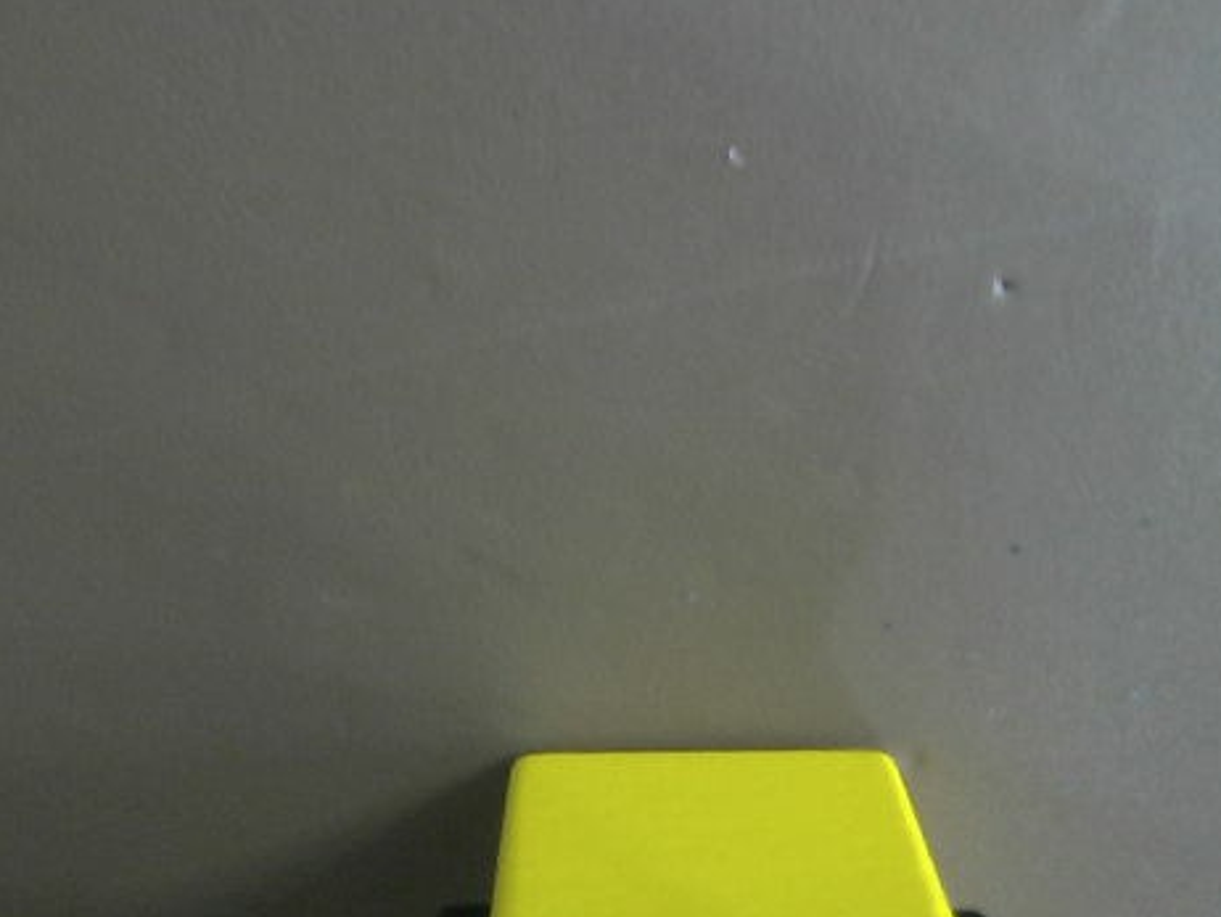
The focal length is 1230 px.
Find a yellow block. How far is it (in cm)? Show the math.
Location: (630, 846)
Opposite edges: (500, 845), (923, 845)
Size in the image = 923 - 500 = 423 px
Real size ≈ 4.8 cm
Distance = focal length · real size / size in the image = 1230 · 4.8 / 423 = 14.0 cm
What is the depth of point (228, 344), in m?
0.146
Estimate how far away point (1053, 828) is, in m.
0.166
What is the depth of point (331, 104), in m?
0.140
